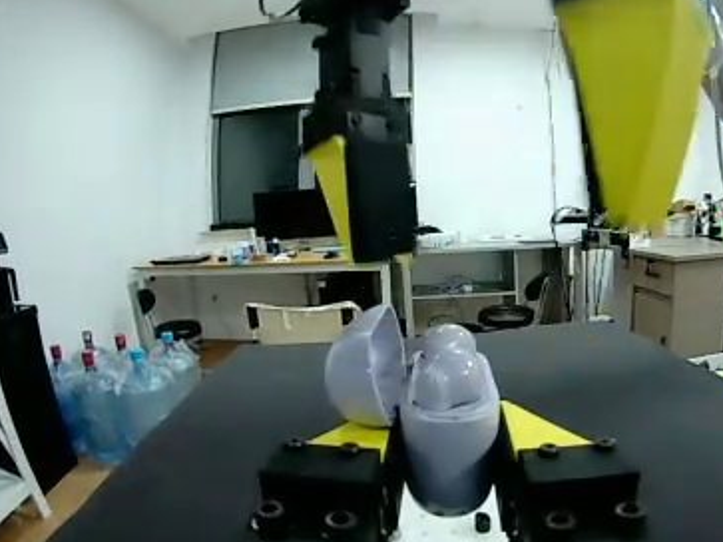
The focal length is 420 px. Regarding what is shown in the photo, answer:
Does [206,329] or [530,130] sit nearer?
[530,130]

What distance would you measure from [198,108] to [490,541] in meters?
3.39

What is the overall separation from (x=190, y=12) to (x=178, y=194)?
135.3 cm

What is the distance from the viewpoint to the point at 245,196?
120.92 inches

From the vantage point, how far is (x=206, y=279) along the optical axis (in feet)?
9.75

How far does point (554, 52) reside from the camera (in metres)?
2.58

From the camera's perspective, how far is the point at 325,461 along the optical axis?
77 millimetres

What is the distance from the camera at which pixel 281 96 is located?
2919 millimetres

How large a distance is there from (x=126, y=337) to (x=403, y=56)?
2657 mm

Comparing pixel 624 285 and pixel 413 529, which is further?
pixel 624 285

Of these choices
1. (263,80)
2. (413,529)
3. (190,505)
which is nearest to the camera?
(413,529)

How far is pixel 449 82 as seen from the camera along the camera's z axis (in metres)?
2.72

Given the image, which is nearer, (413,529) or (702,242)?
(413,529)

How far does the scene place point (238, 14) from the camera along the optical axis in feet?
8.43

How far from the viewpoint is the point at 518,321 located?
1.98 m

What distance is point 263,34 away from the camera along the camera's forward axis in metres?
2.87

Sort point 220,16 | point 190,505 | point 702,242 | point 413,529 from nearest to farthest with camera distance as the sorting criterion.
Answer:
point 413,529 → point 190,505 → point 702,242 → point 220,16

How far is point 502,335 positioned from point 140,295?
2.15 metres

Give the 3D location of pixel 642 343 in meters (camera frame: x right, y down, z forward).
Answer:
(0.417, 0.118, 0.525)

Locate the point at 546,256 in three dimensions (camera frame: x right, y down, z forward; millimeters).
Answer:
(1214, -92, 2574)

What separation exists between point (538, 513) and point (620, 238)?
221.2cm

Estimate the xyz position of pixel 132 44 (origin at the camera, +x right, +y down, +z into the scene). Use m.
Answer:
(-1.608, -1.419, 2.191)

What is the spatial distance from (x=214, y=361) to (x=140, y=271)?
2.485 feet
